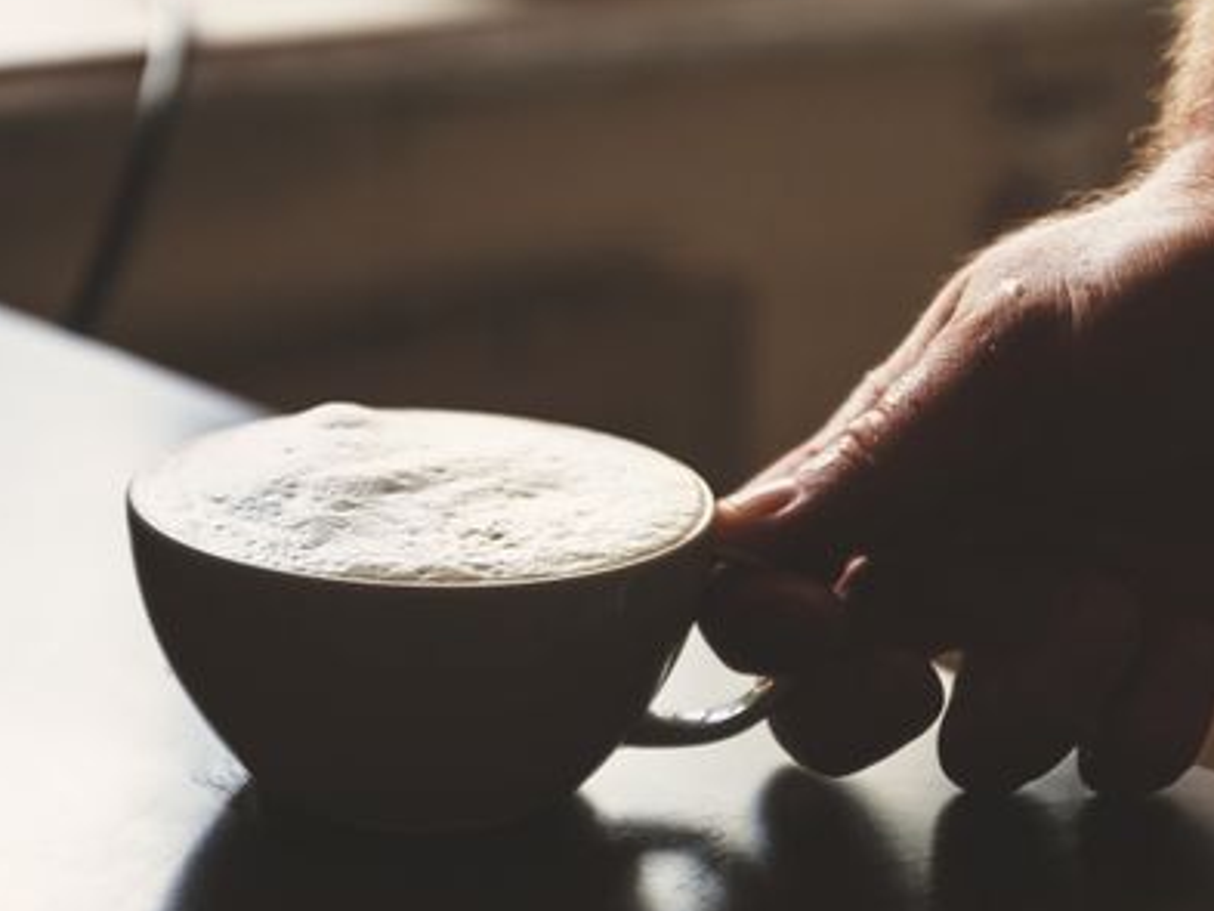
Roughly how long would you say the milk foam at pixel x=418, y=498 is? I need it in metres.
0.103 metres end to end.
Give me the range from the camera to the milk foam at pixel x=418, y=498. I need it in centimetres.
That's 66.1 centimetres.
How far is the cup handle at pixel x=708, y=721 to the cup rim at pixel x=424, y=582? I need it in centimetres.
About 8.0 centimetres.
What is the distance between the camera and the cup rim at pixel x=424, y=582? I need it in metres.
Looks like 0.629 metres.
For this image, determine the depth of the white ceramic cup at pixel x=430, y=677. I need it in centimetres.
63.3 centimetres.
